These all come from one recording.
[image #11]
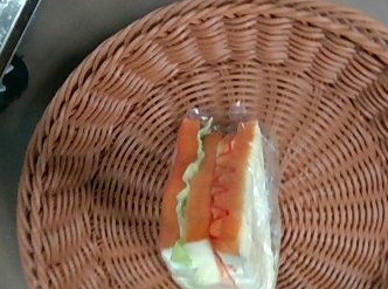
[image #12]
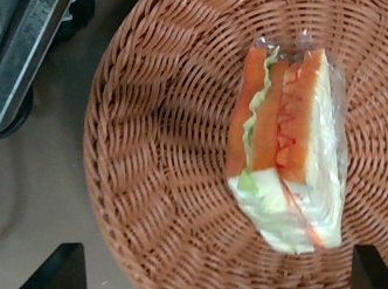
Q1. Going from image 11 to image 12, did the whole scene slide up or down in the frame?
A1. up

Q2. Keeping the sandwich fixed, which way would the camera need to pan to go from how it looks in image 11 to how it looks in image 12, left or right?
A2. left

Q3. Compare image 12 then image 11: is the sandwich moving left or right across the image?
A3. left

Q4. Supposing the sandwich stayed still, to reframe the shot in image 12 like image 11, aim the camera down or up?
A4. up

